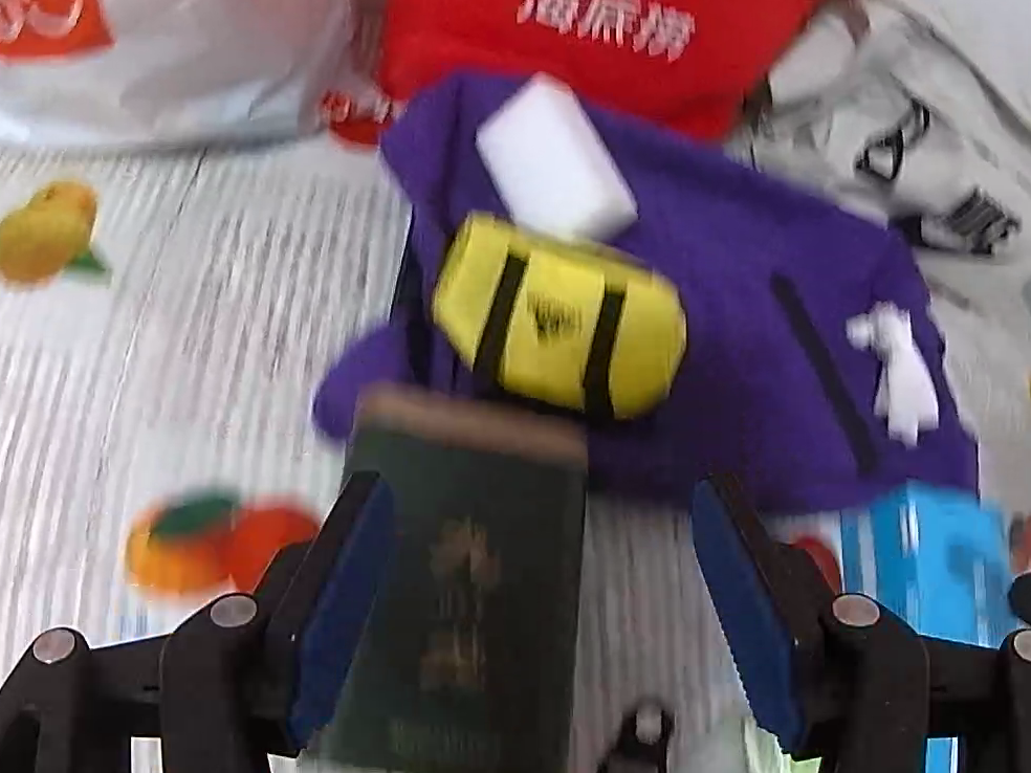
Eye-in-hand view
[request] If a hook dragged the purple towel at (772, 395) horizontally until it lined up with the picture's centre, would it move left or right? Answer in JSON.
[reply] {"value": "left"}
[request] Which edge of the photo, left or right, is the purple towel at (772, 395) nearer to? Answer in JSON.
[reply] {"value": "right"}
